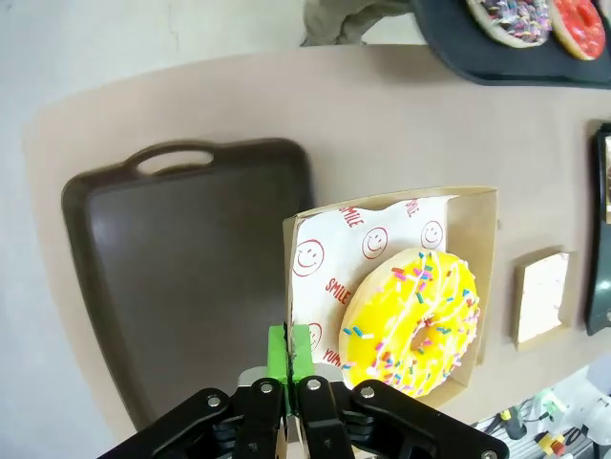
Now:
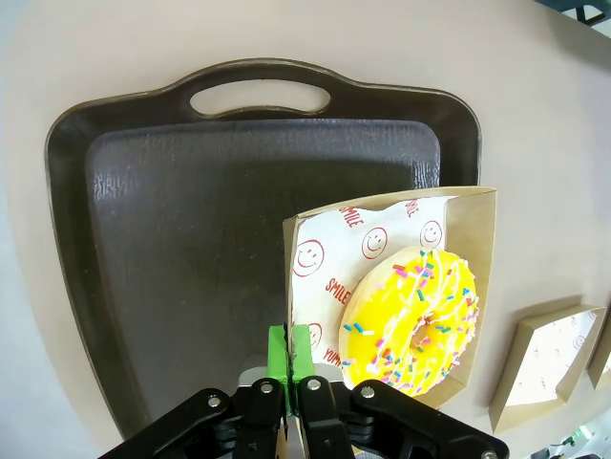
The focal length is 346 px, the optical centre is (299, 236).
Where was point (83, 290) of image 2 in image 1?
[89, 285]
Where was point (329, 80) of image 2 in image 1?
[209, 146]
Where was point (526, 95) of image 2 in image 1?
[369, 118]
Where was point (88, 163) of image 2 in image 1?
[87, 208]
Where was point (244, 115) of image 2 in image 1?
[170, 171]
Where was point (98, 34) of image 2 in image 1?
[83, 130]
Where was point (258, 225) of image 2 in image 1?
[187, 235]
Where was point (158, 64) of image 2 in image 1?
[120, 146]
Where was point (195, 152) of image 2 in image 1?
[146, 196]
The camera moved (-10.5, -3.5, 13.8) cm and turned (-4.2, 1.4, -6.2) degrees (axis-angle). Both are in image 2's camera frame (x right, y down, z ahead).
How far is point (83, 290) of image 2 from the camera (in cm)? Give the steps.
In image 1: (89, 285)
Lens distortion: too large to triangulate
Depth by eye: about 21.8 cm
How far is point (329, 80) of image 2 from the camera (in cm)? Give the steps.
In image 1: (209, 146)
Lens distortion: too large to triangulate
Depth by eye: about 18.8 cm
